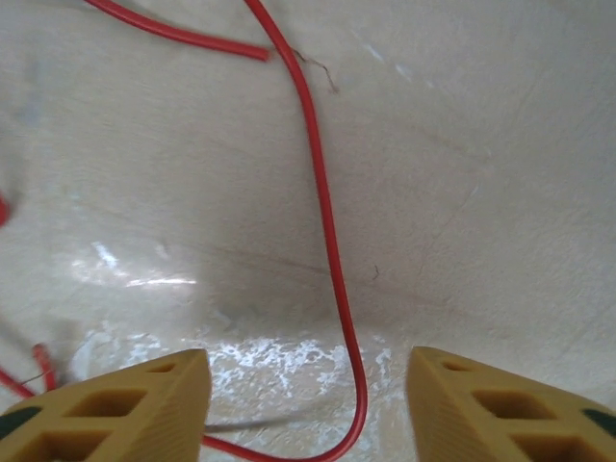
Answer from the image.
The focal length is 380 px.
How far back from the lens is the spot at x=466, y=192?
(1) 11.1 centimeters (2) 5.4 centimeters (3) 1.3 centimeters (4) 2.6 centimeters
(1) 11.1 centimeters
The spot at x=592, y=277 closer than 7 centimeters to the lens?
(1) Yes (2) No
(2) No
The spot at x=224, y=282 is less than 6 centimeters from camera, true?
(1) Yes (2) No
(2) No
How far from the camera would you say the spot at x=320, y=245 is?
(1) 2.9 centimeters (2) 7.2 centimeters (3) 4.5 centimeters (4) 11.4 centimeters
(4) 11.4 centimeters
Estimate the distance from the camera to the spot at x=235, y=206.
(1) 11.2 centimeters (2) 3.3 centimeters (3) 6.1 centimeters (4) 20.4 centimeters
(1) 11.2 centimeters
